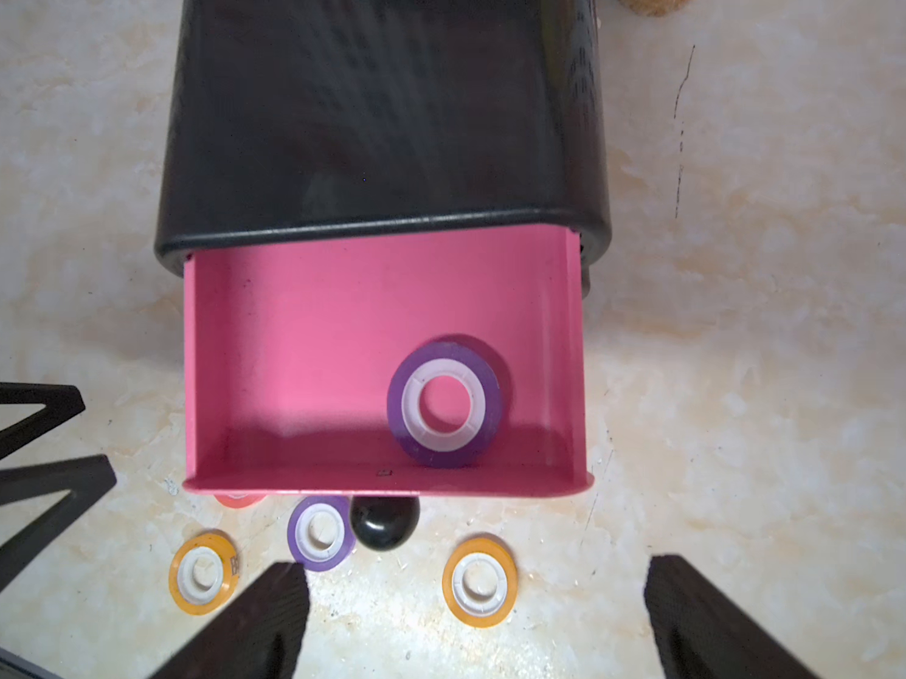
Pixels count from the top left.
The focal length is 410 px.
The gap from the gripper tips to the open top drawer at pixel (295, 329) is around 16 cm.
